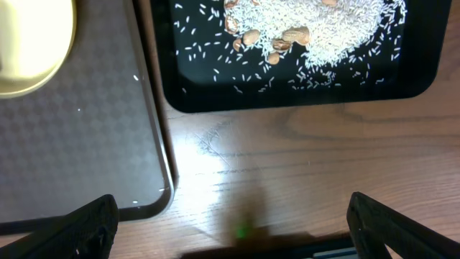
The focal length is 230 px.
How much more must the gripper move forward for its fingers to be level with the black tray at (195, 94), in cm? 18.9 centimeters
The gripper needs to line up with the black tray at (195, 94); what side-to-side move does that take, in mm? 38 millimeters to the left
